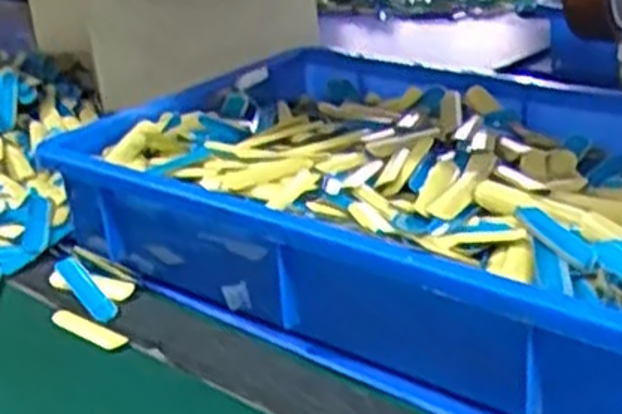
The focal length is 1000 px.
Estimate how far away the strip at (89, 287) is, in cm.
62.8
